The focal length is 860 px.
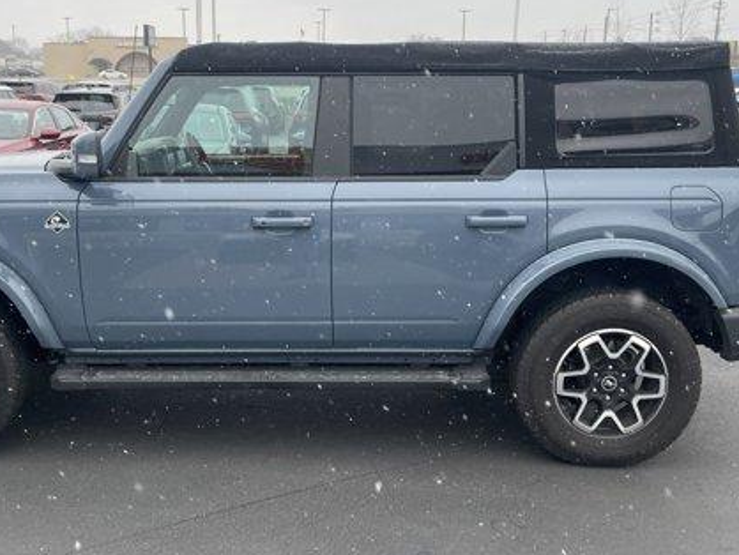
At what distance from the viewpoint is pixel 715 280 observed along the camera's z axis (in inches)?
155

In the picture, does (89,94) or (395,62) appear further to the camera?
(89,94)

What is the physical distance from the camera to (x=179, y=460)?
3.97 meters

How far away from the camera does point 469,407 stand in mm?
4777

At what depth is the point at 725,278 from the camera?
3.95 meters

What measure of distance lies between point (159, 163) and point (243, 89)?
51 centimetres

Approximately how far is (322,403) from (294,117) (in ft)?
5.48

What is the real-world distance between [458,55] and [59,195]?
1.90 m

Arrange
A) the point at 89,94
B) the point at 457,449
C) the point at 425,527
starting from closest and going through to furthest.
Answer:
the point at 425,527 < the point at 457,449 < the point at 89,94

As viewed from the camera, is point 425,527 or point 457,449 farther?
point 457,449

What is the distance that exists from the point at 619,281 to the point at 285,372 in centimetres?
161

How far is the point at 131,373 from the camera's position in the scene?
12.7 ft

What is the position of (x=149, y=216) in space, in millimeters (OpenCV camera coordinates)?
(-966, -267, 3732)

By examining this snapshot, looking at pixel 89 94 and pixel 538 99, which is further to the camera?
pixel 89 94

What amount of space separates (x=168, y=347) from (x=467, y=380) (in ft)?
4.46

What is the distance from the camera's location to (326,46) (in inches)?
154

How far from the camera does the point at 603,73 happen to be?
156 inches

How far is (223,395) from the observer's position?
4.86m

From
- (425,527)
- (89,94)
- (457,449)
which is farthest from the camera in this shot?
(89,94)

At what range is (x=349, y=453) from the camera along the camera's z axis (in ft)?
13.5

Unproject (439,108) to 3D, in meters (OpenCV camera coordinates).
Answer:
(0.32, -0.77, 3.92)

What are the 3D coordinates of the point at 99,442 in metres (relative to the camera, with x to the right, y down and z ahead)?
(-1.31, 0.80, 4.15)

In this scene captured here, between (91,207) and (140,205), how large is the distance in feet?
0.72
